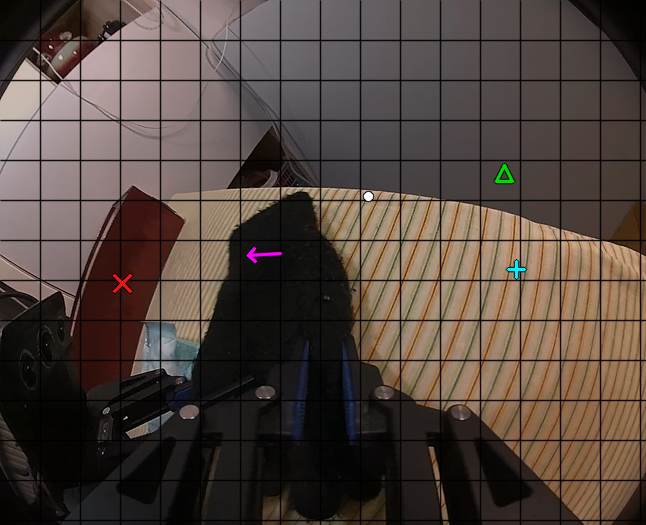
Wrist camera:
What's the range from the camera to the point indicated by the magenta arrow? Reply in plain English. Somewhere near 16.7cm.
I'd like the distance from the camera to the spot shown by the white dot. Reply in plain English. I'd estimate 16.7cm.
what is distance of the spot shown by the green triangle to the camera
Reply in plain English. Roughly 39.8cm from the viewpoint.
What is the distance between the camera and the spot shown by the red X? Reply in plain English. Roughly 23.9cm.
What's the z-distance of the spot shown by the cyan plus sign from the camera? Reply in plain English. 10.3cm, roughly.
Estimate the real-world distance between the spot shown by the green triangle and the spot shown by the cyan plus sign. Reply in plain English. approx 47.3cm
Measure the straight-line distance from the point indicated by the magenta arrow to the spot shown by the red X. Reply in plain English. ~21.4cm
